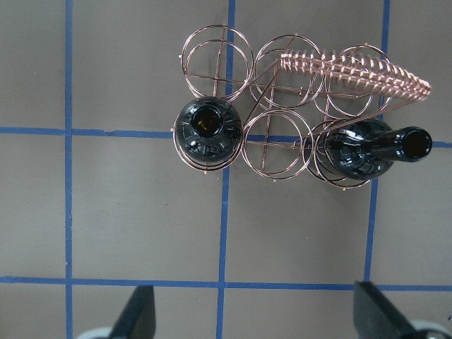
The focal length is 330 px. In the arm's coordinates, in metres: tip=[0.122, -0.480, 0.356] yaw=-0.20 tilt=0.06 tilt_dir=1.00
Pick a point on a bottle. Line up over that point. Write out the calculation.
Bottle: pixel (207, 127)
Where the gripper would land: (231, 197)
Gap right in the image ≈ -0.024 m
Gap up in the image ≈ 0.088 m
Image right, in the arm's axes = (cos(yaw), sin(yaw)) = (cos(-0.20), sin(-0.20)) = (0.980, -0.199)
Image up, in the arm's axes = (-sin(yaw), cos(yaw)) = (0.199, 0.980)
Move = gap right · image right + gap up · image up = -0.024 · (0.980, -0.199) + 0.088 · (0.199, 0.980) = (-0.006, 0.091) m
Goal = tip + move = (0.122, -0.480) + (-0.006, 0.091) = (0.116, -0.389) m
Distance to move = √((-0.006)² + 0.091²) = 0.091 m
Lined up already (within 0.02 m)? 0.091 ≥ 0.02, so no
